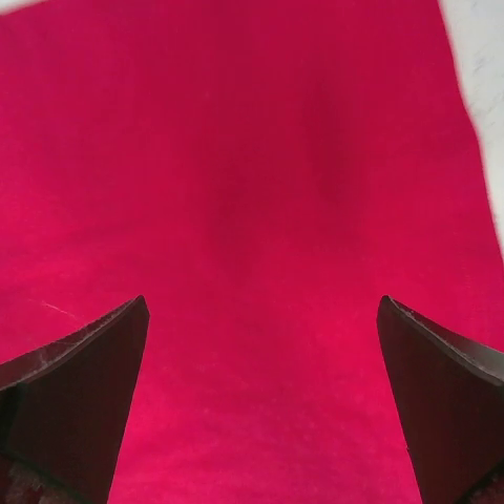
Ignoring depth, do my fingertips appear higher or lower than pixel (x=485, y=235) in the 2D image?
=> lower
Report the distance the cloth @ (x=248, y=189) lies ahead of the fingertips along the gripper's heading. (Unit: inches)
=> about 3.4 inches
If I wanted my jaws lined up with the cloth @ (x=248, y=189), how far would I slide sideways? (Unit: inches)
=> left by 0.3 inches
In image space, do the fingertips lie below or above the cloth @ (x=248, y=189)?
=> below
